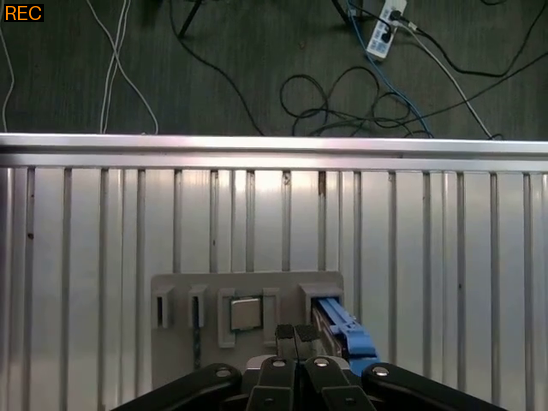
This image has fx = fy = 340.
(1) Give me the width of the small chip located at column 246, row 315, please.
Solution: Around 3.2 cm
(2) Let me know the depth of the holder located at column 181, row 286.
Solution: Around 36.2 cm
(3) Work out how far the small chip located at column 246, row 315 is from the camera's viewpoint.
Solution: Around 35.6 cm
